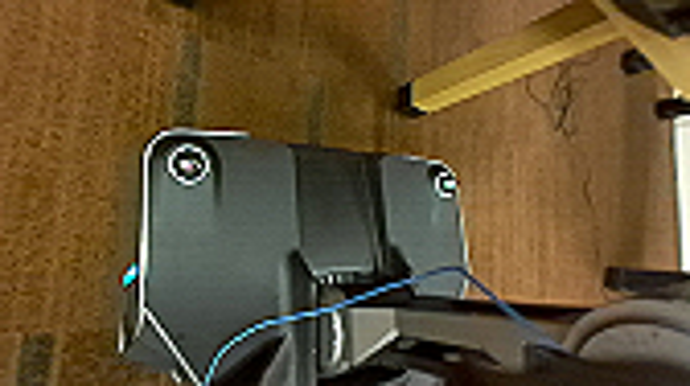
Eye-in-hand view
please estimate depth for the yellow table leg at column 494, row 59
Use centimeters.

Around 89.3 centimeters.

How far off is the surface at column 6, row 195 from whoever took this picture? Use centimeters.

Around 64.1 centimeters.

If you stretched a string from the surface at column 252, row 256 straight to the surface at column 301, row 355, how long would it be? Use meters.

Around 0.163 meters.

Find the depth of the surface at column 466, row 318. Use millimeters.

Around 398 millimeters.

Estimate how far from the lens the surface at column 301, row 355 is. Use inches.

Around 21.6 inches.

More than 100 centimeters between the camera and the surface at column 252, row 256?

No.

